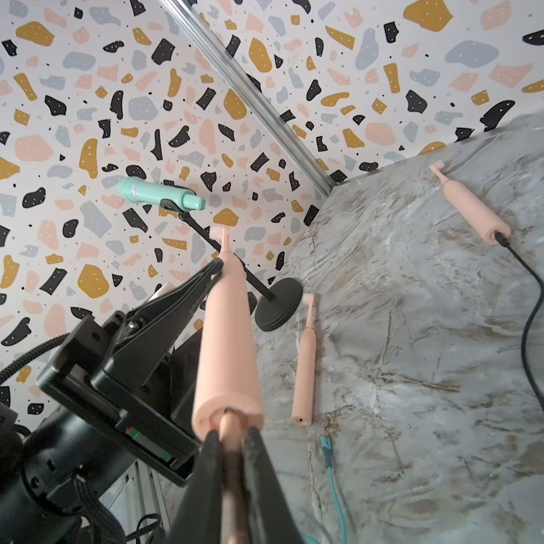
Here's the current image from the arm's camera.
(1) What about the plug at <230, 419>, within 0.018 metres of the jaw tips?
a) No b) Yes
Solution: b
